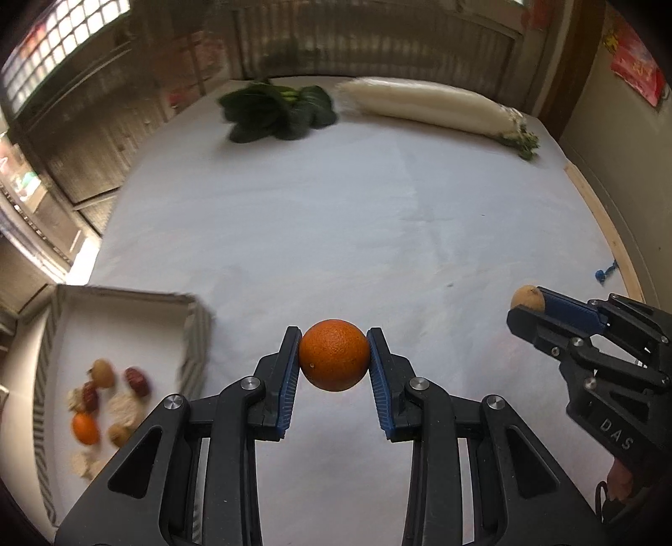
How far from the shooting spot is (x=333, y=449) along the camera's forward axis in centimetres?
14.6

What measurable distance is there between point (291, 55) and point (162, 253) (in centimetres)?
46.4

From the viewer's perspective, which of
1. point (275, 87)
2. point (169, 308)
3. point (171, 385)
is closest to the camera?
point (171, 385)

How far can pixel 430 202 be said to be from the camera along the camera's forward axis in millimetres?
250

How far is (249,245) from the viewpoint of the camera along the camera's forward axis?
0.740ft

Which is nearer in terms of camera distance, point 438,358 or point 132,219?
point 438,358

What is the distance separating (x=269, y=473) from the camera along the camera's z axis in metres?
0.136

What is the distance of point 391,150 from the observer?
0.957 ft

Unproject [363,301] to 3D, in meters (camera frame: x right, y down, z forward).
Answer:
(0.024, 0.021, 0.199)

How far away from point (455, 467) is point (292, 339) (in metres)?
0.080

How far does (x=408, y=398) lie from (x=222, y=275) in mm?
186

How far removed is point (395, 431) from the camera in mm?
65

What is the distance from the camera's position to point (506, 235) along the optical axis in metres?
0.231

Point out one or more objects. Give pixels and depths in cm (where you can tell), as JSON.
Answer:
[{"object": "blue cord", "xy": [605, 273]}, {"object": "white table", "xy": [336, 219], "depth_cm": 23.8}, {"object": "striped-rim white tray", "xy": [126, 311], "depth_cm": 18.7}, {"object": "long white radish", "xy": [433, 107], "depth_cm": 29.7}, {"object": "brown fruit", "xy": [526, 297], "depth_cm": 11.9}, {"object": "wooden strip", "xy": [607, 227]}]

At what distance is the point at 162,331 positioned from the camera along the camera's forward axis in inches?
7.12

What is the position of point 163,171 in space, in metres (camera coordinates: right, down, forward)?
(-0.243, -0.148, 0.294)

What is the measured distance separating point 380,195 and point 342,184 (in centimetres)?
4.1
